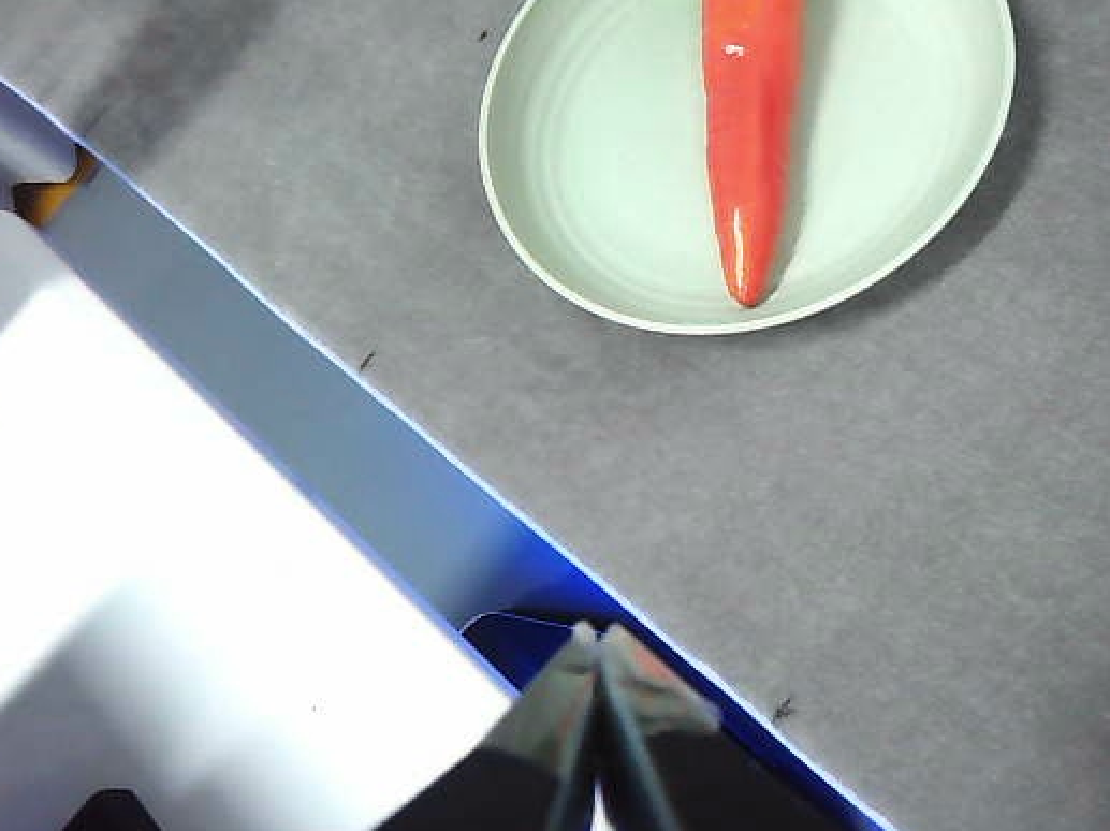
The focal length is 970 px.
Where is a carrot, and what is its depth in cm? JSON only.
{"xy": [750, 121], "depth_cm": 35.5}
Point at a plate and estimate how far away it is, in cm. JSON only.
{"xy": [606, 153], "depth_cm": 39.7}
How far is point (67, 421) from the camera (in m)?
0.436
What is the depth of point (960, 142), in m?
0.344
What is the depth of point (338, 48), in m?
0.456
